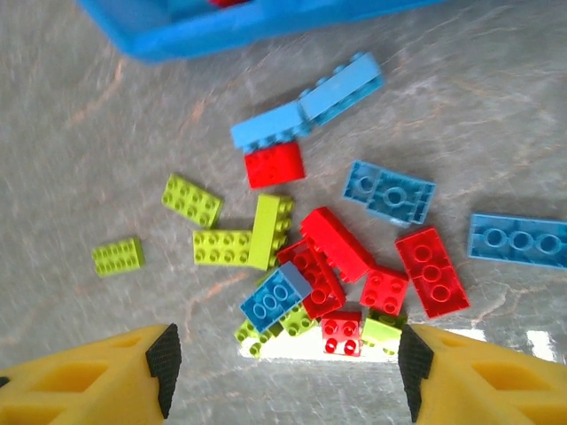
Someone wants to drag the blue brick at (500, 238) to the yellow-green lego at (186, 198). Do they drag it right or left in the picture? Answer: left
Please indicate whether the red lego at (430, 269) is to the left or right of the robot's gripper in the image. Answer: right
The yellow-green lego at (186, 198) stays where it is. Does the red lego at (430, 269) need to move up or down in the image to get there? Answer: up
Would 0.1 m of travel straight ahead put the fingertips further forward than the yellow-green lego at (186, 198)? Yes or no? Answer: no
